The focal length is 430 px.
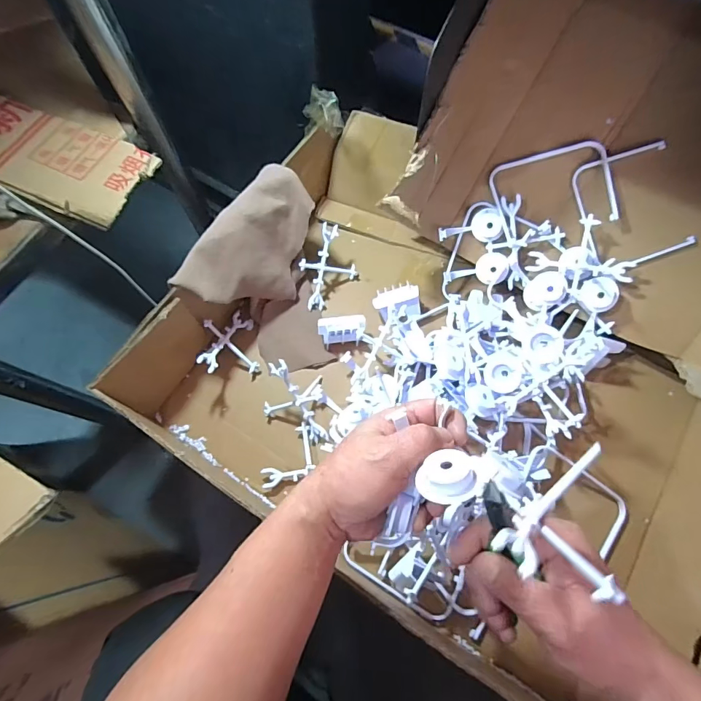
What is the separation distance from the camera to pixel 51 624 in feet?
1.271

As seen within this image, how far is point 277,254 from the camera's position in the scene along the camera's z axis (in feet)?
1.790

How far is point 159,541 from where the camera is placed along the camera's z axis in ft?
2.482

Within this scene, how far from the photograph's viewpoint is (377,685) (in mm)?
684

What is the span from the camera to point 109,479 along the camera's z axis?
0.795 m

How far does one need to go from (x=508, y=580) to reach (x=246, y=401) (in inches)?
15.08

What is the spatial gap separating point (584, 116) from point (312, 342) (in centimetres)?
43.3

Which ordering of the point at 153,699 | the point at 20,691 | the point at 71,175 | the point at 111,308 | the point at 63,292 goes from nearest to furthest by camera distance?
the point at 153,699
the point at 20,691
the point at 71,175
the point at 63,292
the point at 111,308

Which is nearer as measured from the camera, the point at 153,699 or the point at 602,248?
the point at 153,699

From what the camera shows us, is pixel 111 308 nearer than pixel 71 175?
No

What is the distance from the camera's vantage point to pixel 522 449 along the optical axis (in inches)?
20.67

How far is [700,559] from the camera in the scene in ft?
1.312

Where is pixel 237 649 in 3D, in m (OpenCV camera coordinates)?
(-0.065, 0.171, 0.245)

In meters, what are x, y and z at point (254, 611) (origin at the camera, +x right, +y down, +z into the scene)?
(-0.057, 0.155, 0.256)

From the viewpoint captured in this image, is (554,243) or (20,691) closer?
(20,691)

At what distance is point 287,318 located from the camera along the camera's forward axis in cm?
58.4

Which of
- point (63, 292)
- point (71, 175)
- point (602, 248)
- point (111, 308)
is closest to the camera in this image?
point (71, 175)

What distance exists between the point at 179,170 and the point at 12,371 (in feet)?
1.099

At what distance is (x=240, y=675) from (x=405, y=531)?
12.9 cm

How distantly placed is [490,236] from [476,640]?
18.21 inches

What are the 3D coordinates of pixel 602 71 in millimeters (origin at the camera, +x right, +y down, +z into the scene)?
(293, -325, 498)

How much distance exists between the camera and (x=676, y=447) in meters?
0.518

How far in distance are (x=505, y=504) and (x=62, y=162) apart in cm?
56.0
